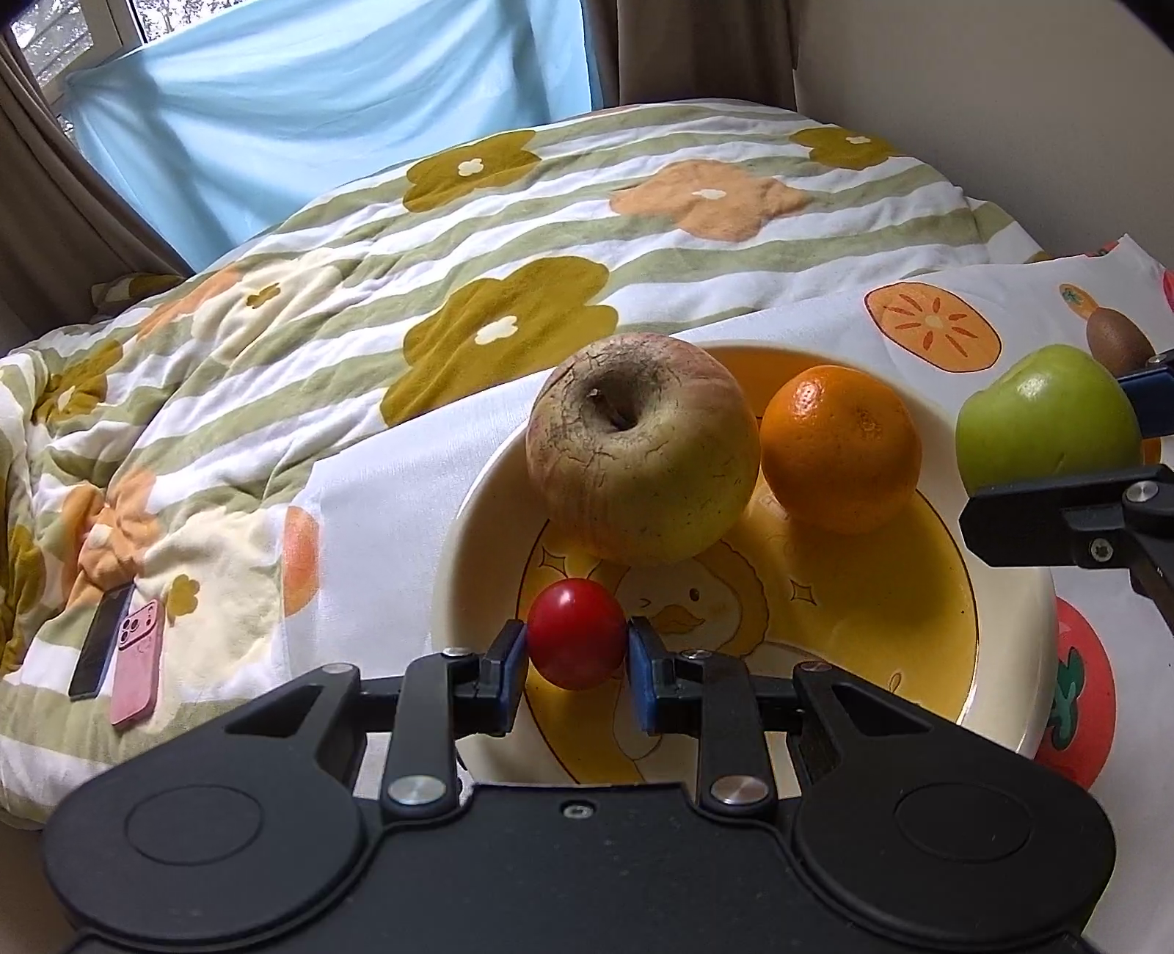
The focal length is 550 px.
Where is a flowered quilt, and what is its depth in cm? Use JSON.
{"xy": [441, 243], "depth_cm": 73.4}
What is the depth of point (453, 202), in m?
0.806
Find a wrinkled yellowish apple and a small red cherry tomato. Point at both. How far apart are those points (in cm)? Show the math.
Wrinkled yellowish apple: pixel (639, 445), depth ≈ 14.3 cm
Small red cherry tomato: pixel (577, 633), depth ≈ 13.8 cm
Difference in the image plane ≈ 5.1 cm
Depth difference = 14.3 - 13.8 = 0.5 cm
Total distance = sqrt(difference in the image plane^2 + depth difference^2) = sqrt(5.1^2 + 0.5^2) = 5.1 cm
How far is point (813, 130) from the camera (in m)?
0.840
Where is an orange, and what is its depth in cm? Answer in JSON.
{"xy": [839, 448], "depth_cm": 15.2}
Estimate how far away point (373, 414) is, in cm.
54.5
